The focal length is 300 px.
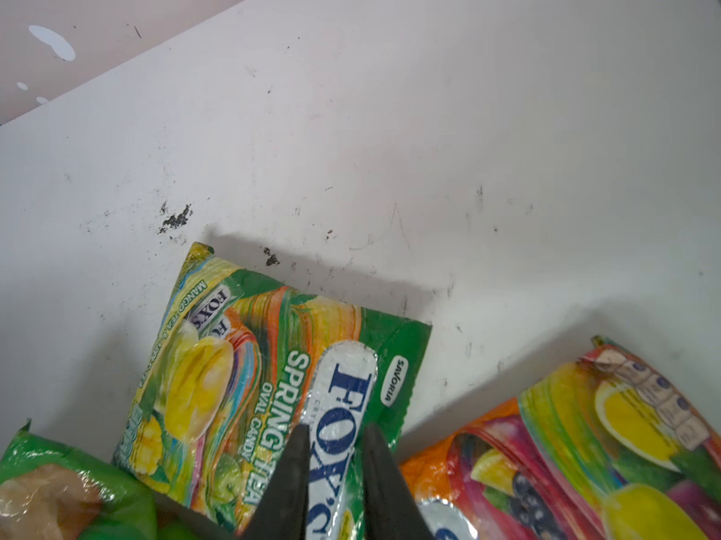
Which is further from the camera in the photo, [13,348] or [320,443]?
[13,348]

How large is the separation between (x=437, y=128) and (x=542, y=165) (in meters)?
0.061

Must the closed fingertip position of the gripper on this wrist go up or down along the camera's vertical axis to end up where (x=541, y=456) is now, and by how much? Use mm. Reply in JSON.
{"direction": "down", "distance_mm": 24}

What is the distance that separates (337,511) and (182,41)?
1.037 feet

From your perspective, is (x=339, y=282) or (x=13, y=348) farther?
(x=13, y=348)

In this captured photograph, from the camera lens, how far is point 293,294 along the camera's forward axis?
170 mm

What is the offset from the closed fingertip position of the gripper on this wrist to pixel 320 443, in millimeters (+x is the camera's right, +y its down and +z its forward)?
(-13, 30, 54)

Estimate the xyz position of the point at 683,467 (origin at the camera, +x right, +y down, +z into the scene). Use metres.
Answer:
(0.119, 0.068, 0.124)

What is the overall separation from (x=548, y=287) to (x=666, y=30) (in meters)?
0.142

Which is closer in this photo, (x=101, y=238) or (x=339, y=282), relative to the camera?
(x=339, y=282)

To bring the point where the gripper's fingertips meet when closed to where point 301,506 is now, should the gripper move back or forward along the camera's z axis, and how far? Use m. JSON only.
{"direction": "back", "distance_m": 0.028}

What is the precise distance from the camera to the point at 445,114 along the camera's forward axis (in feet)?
0.611

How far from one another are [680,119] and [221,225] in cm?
26.3

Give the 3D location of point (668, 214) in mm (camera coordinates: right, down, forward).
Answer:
(151, -25, 163)

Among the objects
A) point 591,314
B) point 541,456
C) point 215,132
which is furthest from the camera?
point 215,132

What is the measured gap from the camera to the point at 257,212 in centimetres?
19.8

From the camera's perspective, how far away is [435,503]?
147mm

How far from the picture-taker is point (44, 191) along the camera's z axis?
0.753ft

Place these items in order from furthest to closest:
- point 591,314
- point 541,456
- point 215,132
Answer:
1. point 215,132
2. point 591,314
3. point 541,456

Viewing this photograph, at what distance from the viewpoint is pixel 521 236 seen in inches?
6.78

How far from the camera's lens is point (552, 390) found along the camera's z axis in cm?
14.5

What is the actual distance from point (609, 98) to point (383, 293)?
0.510 feet

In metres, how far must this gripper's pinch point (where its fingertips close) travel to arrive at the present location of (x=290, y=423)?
0.064

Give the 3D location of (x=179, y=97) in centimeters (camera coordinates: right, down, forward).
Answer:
(-13.8, -12.3, 21.8)

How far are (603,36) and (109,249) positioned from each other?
34.1 cm

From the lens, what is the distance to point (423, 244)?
180mm

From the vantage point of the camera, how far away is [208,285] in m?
0.171
